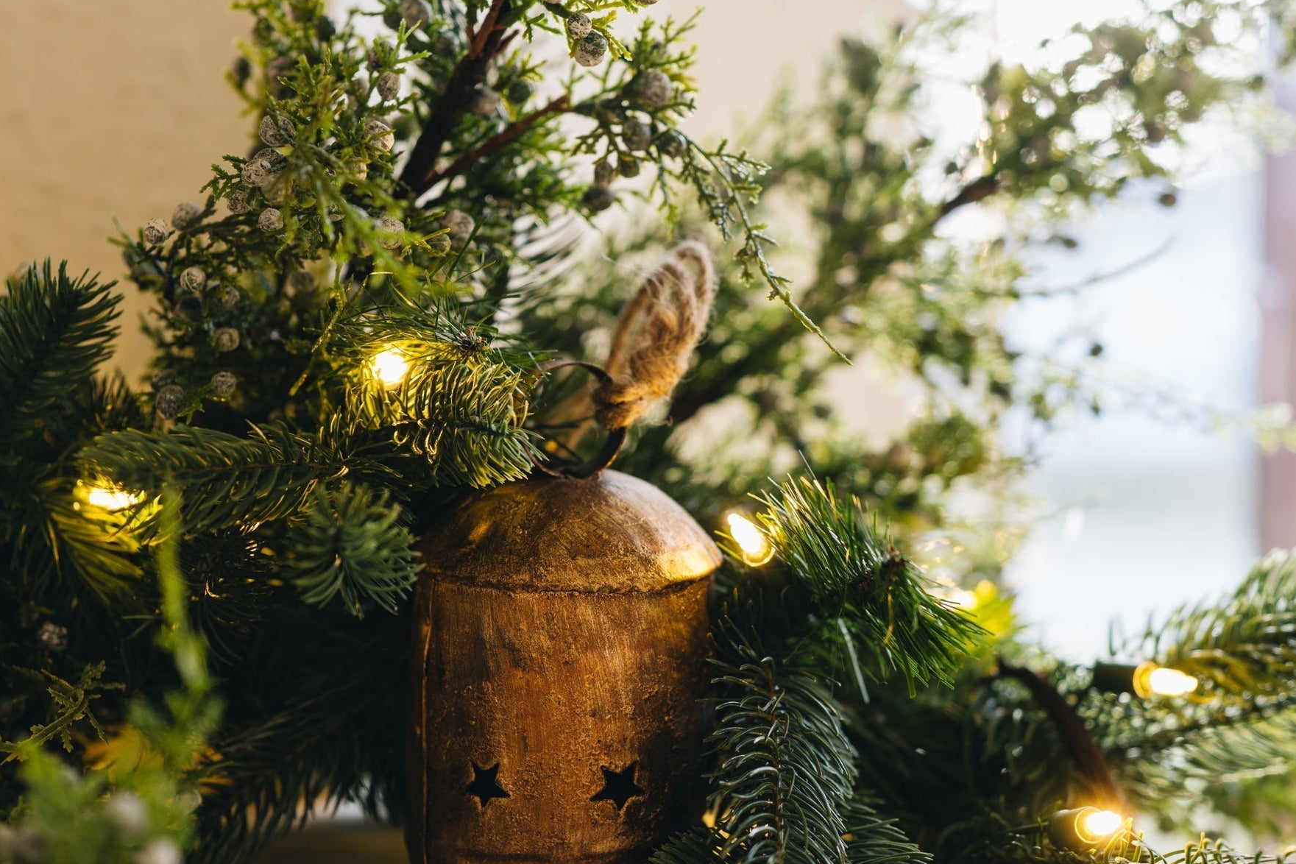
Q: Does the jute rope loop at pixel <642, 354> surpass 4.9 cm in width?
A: no
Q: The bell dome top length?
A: 7.9 cm
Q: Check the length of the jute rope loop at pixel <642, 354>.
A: 7.7 cm
